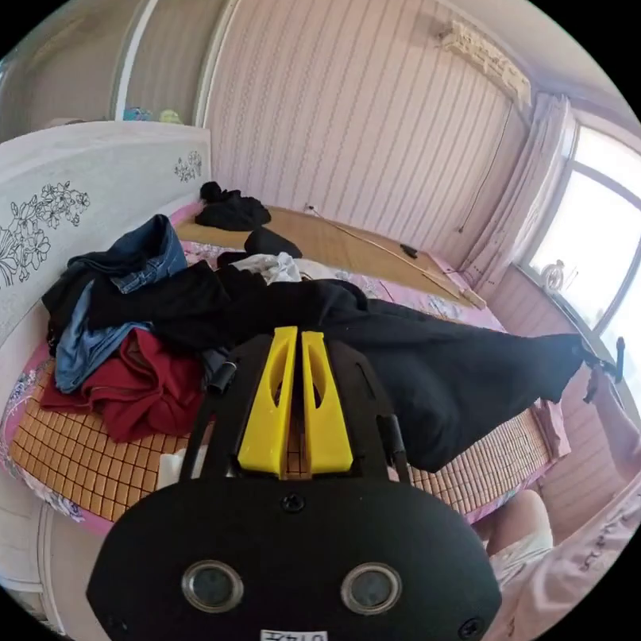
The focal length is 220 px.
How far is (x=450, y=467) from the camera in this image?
1.594 ft

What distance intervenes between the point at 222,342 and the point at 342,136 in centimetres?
179.4

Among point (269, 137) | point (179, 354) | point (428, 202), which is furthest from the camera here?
point (428, 202)

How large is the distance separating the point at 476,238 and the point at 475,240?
0.021 metres

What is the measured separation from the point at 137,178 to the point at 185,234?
389mm

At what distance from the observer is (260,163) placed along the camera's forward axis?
1486 mm

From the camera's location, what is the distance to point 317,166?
5.094 ft

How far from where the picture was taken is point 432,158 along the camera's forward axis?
1499mm

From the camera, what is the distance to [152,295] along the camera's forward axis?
42.6cm

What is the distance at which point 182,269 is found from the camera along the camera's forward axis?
57.0 cm

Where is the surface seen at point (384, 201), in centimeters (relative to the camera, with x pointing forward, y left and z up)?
(178.6, -57.8, 105.1)

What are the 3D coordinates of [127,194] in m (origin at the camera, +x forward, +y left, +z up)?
(0.630, 0.809, 0.556)

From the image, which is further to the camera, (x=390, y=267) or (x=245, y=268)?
(x=390, y=267)

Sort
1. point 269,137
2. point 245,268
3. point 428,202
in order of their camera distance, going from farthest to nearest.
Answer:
point 428,202, point 269,137, point 245,268

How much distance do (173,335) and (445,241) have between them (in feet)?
8.143

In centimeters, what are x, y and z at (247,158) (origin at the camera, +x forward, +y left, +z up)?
(144.5, 55.4, 130.3)

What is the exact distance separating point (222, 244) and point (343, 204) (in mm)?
1235

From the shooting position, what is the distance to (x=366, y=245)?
1598mm

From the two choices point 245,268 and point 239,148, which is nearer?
point 245,268

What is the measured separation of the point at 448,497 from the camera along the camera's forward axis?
0.410 m

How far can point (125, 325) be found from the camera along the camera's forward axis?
354 mm

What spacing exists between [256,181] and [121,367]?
5.794 ft

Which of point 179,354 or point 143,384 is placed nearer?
point 143,384
